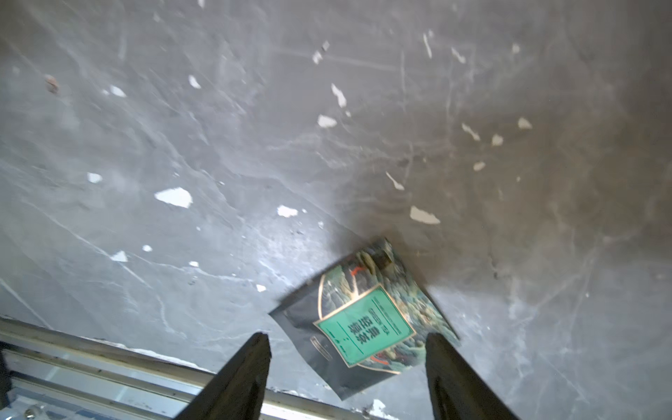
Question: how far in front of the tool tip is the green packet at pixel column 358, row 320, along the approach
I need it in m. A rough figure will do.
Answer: 0.04

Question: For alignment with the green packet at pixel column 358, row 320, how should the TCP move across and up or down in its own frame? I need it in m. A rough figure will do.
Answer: right by 0.01 / down by 0.03

